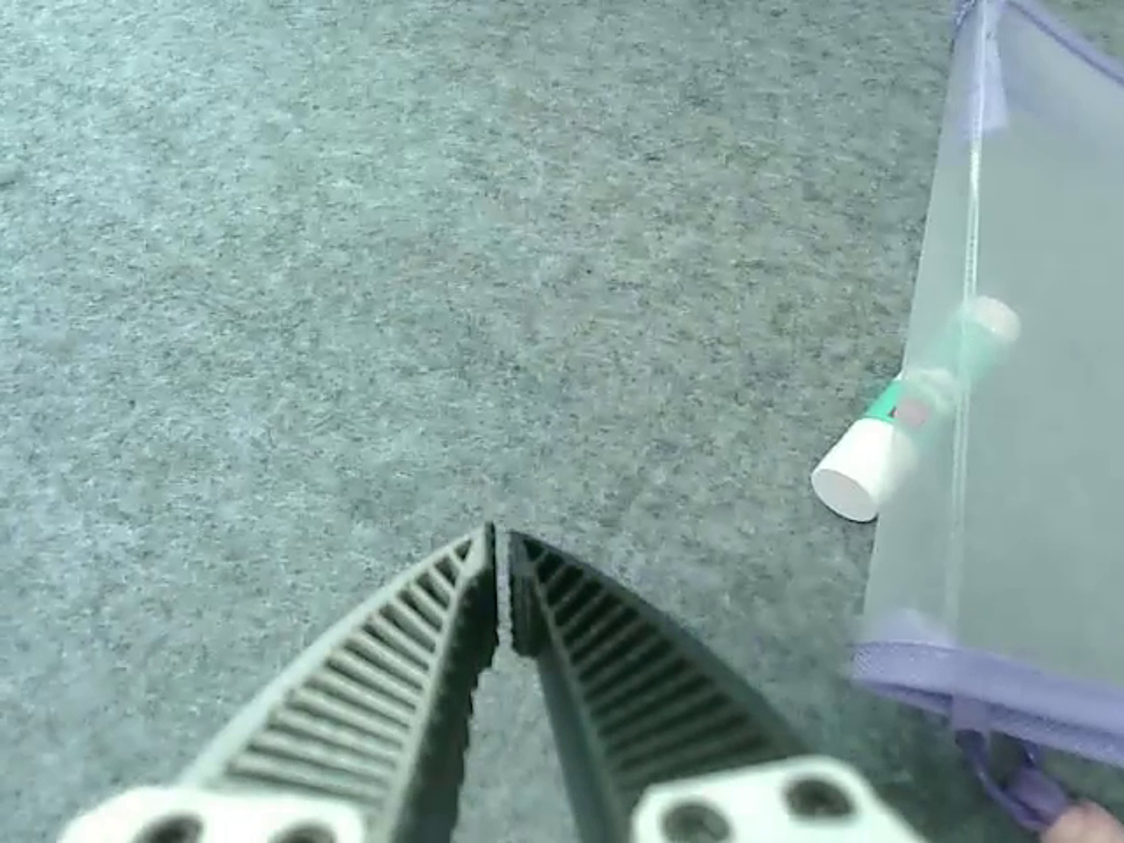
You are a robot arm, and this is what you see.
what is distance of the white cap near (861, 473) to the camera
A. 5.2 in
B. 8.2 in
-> B
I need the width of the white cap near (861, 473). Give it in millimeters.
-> 20 mm.
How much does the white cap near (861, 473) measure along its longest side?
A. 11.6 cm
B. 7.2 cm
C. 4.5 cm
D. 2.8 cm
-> D
